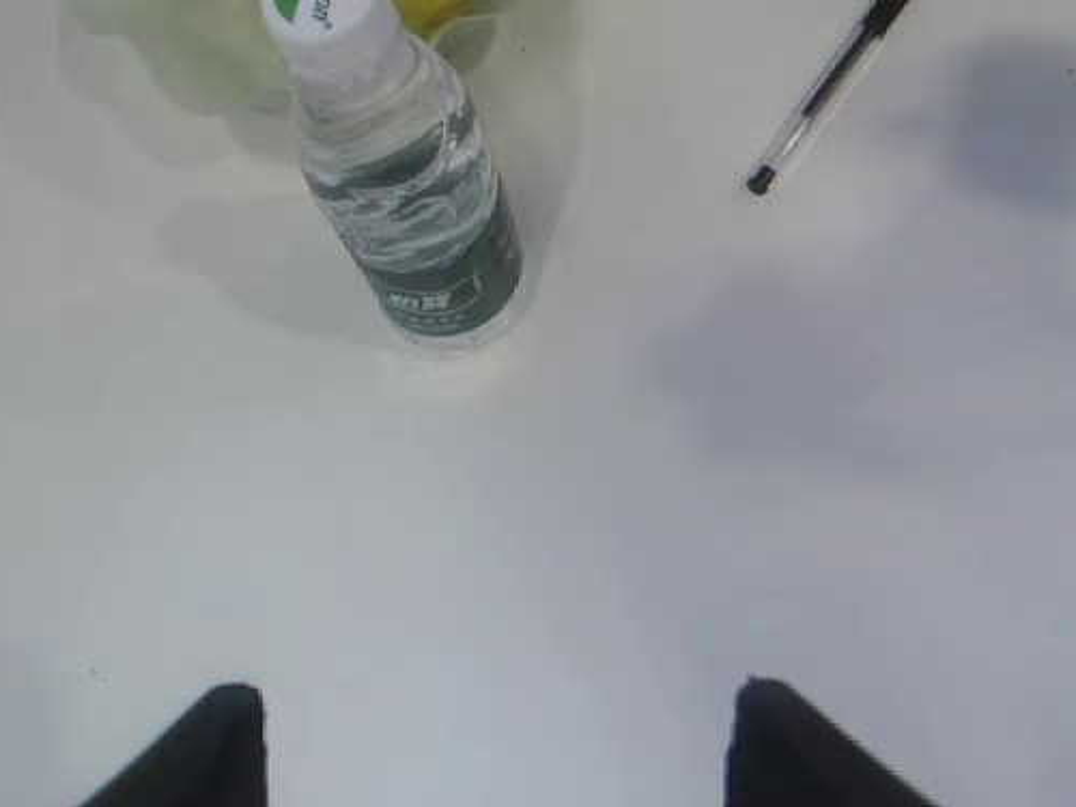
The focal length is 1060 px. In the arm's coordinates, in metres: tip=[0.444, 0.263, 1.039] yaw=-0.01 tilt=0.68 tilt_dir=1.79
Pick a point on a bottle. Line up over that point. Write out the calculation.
Bottle: at (412, 181)
Going straight down, the gripper lands at: (616, 787)
Offset right in the picture ≈ -0.050 m
Offset up in the picture ≈ 0.171 m
Picture right, in the arm's axes = (cos(yaw), sin(yaw)) = (cos(-0.01), sin(-0.01)) = (1.000, -0.010)
Picture up, in the arm's axes = (-sin(yaw), cos(yaw)) = (0.010, 1.000)
Move = offset right × picture right + offset up × picture up = -0.050 × (1.000, -0.010) + 0.171 × (0.010, 1.000) = (-0.048, 0.172) m
Goal = tip + move = (0.444, 0.263) + (-0.048, 0.172) = (0.396, 0.435) m
Distance to move = √((-0.048)² + 0.172²) = 0.179 m
Lined up already (within 0.02 m)? 0.179 ≥ 0.02, so no
